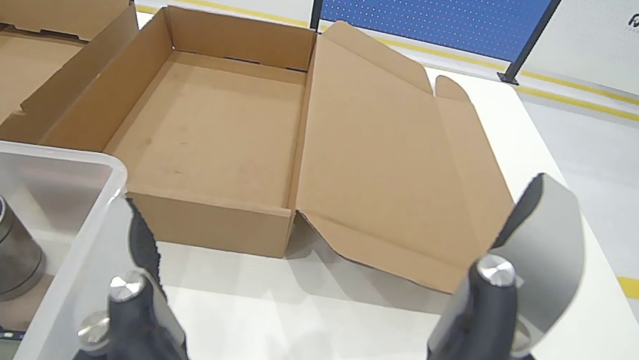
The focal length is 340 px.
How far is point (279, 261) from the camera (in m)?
0.308
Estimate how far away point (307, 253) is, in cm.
31.7
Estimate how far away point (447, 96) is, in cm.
52.9
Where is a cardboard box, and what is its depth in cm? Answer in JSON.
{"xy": [237, 126], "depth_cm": 41.4}
